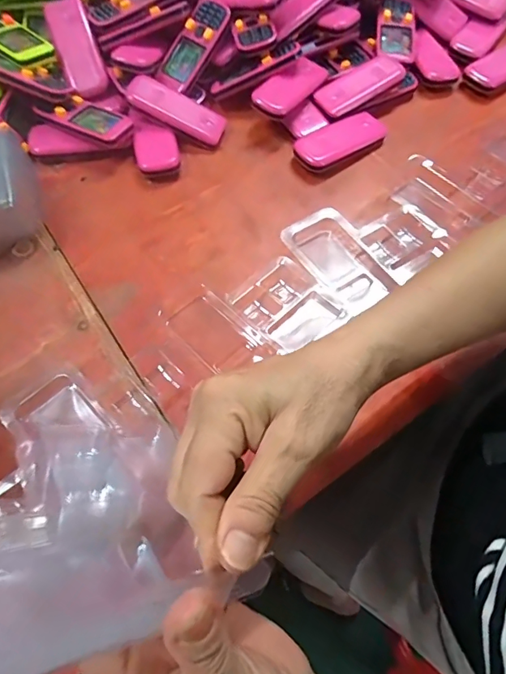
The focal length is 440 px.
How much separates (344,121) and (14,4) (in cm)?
37.3

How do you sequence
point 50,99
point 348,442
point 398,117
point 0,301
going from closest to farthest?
point 348,442
point 0,301
point 50,99
point 398,117

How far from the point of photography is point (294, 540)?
0.510m

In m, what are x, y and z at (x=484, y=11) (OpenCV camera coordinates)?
(0.283, -0.398, 0.540)

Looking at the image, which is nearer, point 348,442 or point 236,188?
point 348,442

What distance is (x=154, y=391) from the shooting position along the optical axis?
354mm

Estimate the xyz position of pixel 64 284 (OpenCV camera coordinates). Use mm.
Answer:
(-171, -48, 398)

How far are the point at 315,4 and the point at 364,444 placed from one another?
473mm

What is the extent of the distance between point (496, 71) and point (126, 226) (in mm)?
457

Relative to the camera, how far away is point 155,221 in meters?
0.433

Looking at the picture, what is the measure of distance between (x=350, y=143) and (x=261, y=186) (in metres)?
0.104

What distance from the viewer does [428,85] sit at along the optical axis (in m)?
0.508

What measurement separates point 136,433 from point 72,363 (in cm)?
8.7

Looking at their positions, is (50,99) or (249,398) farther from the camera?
(50,99)

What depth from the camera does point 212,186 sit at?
0.452m

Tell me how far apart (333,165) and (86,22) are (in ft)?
0.994

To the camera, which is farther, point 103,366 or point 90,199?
point 90,199

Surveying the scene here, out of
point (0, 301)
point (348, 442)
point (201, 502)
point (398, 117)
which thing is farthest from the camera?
point (398, 117)

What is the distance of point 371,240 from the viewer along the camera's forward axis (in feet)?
1.362

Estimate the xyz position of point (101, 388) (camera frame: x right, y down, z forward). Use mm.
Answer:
(-123, 41, 356)

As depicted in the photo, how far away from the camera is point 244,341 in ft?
1.235

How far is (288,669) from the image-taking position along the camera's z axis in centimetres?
21.3

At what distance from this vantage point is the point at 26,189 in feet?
1.380
